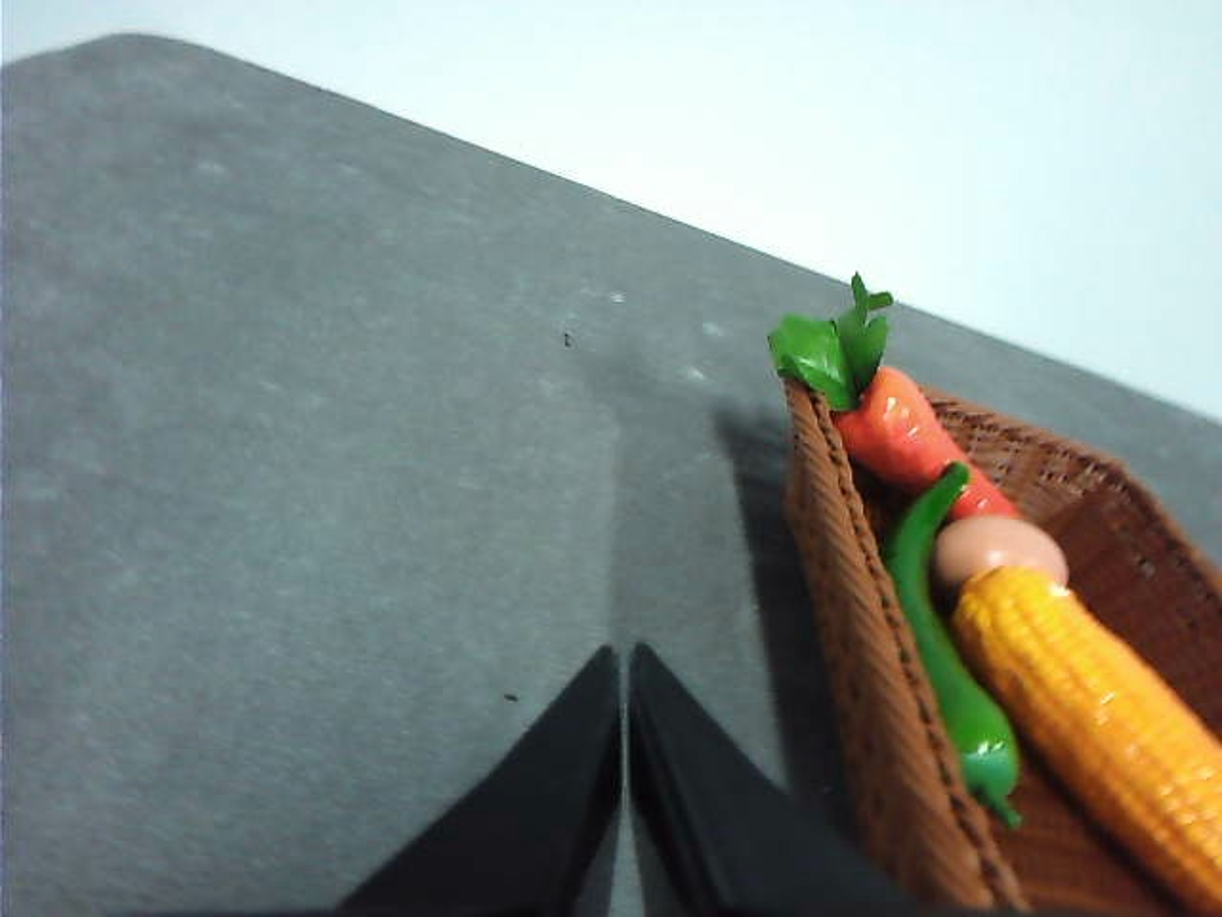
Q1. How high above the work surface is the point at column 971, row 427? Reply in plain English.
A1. Its height is 58 millimeters.

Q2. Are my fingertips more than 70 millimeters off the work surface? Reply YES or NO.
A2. YES.

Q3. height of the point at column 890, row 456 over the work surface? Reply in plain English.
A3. Its height is 53 millimeters.

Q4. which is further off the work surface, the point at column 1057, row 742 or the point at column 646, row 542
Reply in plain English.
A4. The point at column 1057, row 742 is higher.

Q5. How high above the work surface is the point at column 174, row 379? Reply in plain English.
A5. Its height is 0 millimeters.

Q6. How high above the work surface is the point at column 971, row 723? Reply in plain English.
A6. Its height is 48 millimeters.

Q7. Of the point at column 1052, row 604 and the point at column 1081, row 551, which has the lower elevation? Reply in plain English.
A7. It's the point at column 1081, row 551.

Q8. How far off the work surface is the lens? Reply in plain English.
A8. The camera is at 212 millimeters.

